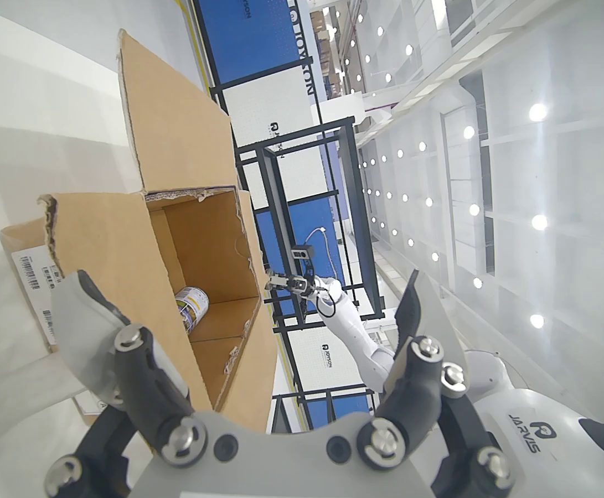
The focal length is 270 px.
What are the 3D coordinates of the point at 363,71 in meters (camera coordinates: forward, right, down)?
(5.822, 1.319, -3.806)

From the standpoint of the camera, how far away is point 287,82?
2.893 m

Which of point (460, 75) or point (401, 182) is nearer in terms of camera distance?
point (460, 75)

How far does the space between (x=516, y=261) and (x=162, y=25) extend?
5.515 m

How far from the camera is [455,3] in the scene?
3926 millimetres

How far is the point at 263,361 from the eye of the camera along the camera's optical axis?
43.5 cm

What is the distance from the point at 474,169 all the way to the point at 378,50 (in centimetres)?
310.1

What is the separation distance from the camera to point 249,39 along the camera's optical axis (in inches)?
110.15

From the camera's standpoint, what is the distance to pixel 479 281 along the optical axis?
4.969 metres

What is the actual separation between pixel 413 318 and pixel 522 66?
5.399 m

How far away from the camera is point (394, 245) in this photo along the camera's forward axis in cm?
684.8

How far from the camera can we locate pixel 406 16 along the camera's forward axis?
4607mm

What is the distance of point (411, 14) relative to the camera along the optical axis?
4489mm

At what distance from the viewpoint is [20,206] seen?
23.8 cm

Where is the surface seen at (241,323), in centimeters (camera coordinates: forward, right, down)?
(44.2, -10.3, 12.8)

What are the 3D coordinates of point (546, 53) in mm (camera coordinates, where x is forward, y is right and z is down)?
(3416, 3212, -2559)

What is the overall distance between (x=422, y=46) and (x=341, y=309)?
17.759ft

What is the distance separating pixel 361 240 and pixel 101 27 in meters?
1.837

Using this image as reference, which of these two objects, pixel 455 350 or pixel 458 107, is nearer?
pixel 455 350

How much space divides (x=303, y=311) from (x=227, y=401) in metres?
0.913

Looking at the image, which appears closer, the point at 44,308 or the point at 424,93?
the point at 44,308

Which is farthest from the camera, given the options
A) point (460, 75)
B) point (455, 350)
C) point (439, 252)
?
point (439, 252)

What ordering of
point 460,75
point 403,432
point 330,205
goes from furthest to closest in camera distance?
point 460,75
point 330,205
point 403,432
